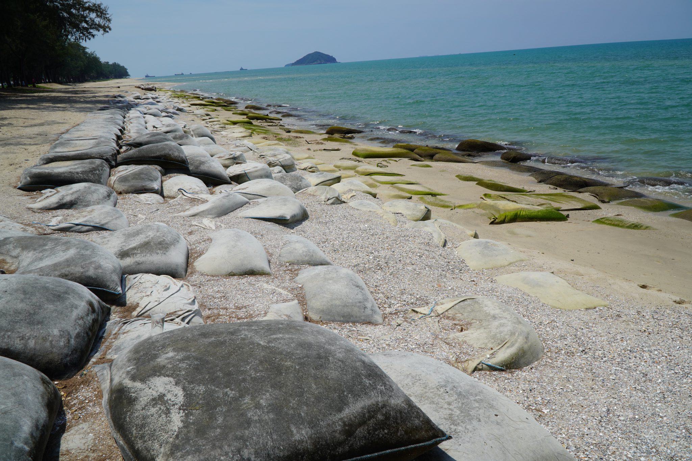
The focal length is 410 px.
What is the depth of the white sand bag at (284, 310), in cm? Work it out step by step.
Opposite edges: (261, 319), (303, 320)
Real size ≈ 30.3 cm
Apparent size = √((303 - 261)² + (320 - 319)²) = 42 px
Depth = focal length · real size / apparent size = 410 · 30.3 / 42 = 295.8 cm
